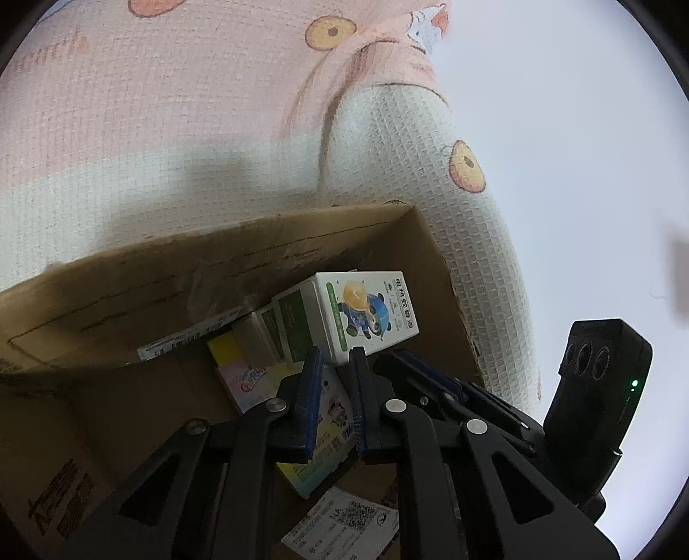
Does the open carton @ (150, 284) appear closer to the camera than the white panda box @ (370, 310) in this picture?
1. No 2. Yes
2.
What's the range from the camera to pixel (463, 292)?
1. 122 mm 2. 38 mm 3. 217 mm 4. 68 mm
3.
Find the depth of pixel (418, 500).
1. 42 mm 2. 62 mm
1.
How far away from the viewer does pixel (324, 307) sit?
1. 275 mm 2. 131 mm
2.
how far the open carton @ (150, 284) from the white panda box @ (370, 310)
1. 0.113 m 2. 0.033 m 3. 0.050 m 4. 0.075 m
1.
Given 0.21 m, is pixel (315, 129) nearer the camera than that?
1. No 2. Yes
1.
